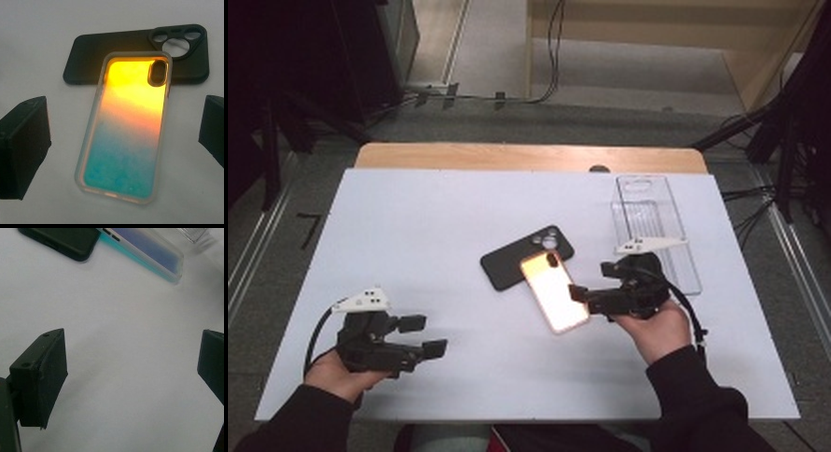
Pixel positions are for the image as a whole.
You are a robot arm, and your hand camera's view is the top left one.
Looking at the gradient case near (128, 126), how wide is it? roughly 8 centimetres
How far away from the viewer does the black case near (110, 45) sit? It's 25 centimetres away.
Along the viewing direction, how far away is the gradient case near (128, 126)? 20 centimetres from the camera.
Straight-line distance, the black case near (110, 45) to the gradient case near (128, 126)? Best guess: 11 centimetres.
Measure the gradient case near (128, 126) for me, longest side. It's 15 centimetres long.
